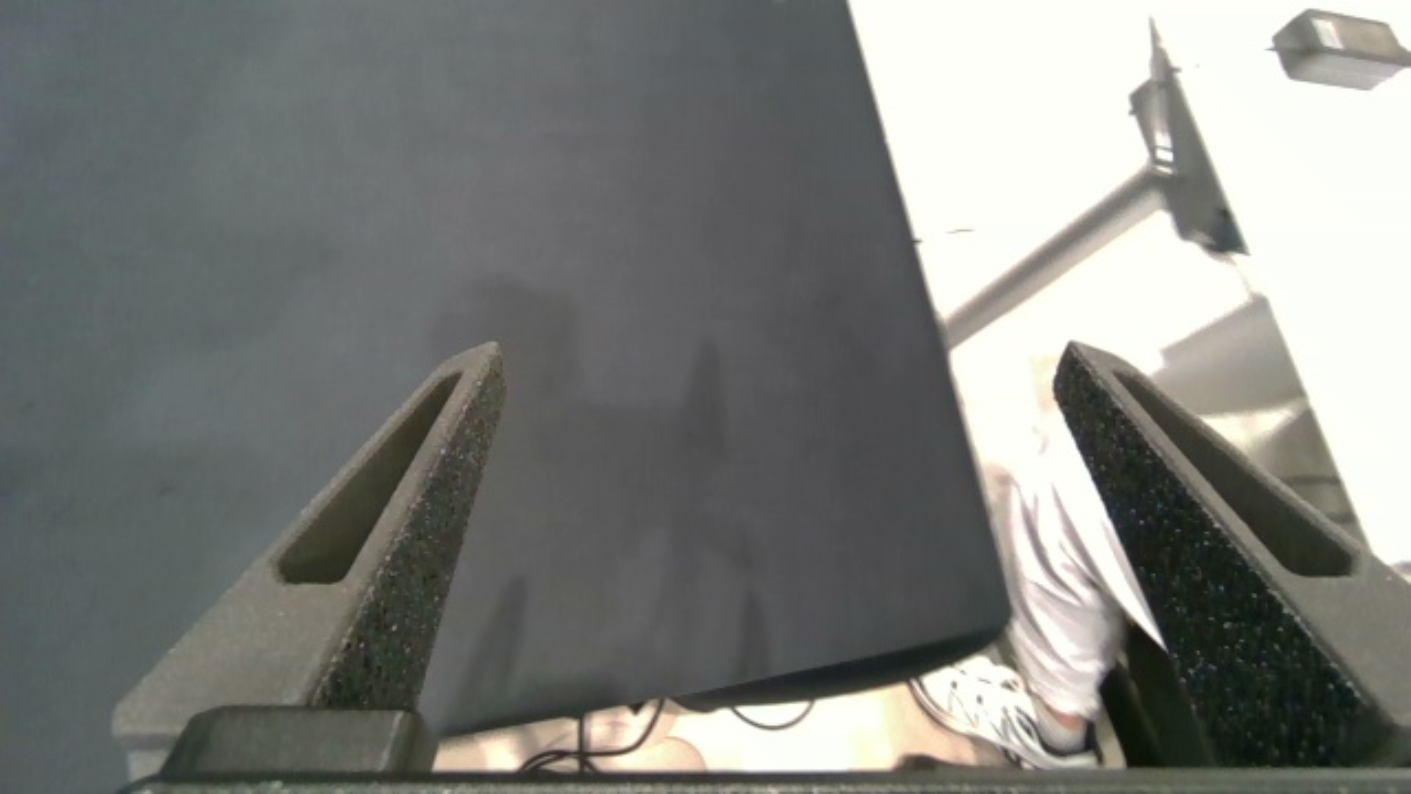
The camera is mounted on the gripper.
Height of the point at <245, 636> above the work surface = 23.5 centimeters.
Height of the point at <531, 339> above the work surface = 0.0 centimeters.
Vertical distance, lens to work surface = 31.8 centimeters.
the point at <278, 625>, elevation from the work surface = 23.5 centimeters.
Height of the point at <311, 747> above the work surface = 24.8 centimeters.
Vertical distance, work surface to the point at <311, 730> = 24.7 centimeters.
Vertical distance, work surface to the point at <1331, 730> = 26.3 centimeters.
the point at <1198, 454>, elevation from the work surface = 24.6 centimeters.
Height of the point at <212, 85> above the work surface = 0.0 centimeters.
